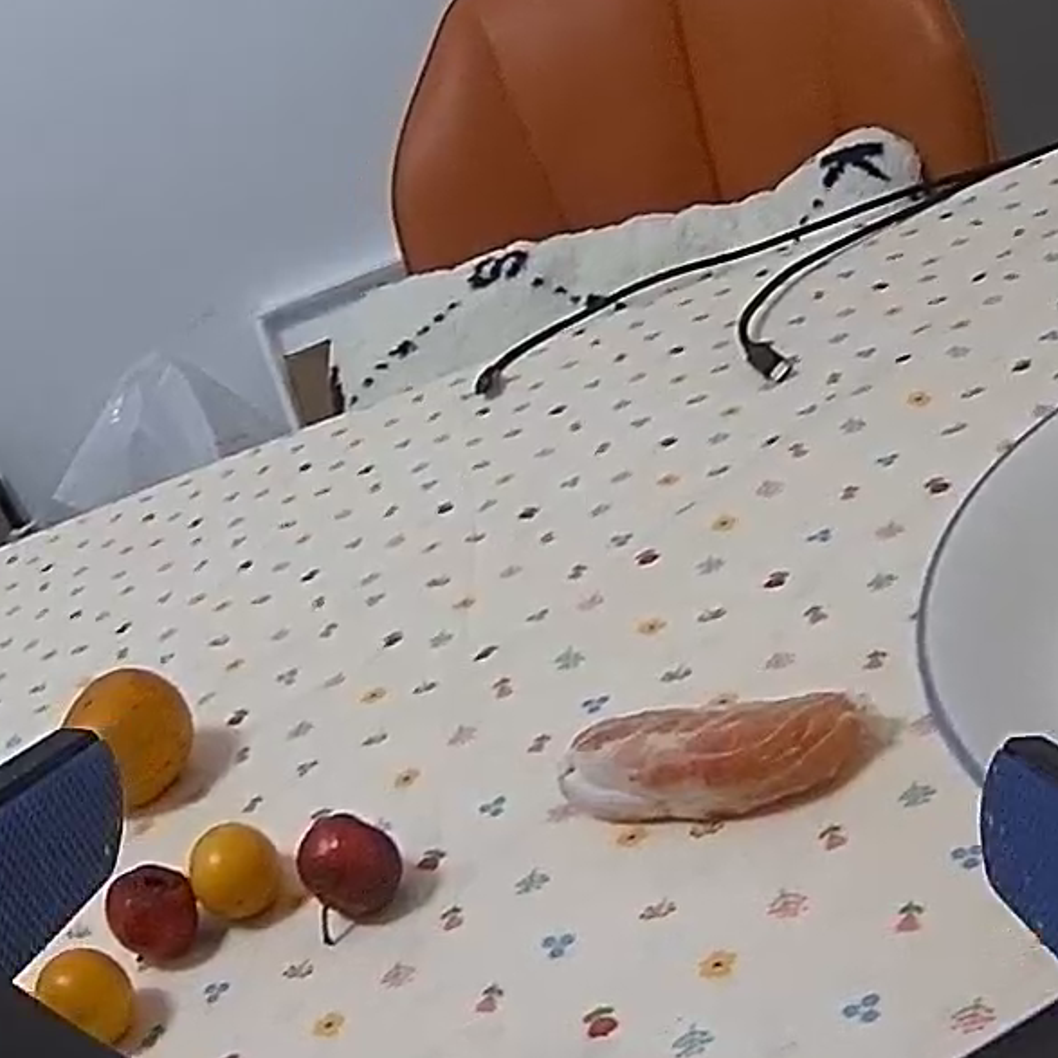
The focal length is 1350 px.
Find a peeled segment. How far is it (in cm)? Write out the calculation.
Position in the image: (716, 754)
Edges: (560, 779), (876, 744)
Size in the image = sqrt((876 - 560)^2 + (779 - 744)^2) = 318 px
Actual size ≈ 7.4 cm
Depth = focal length * actual size / size in the image = 1350 * 7.4 / 318 = 31.4 cm
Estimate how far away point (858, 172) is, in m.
0.877
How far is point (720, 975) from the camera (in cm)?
25.2
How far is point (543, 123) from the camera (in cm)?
105.5
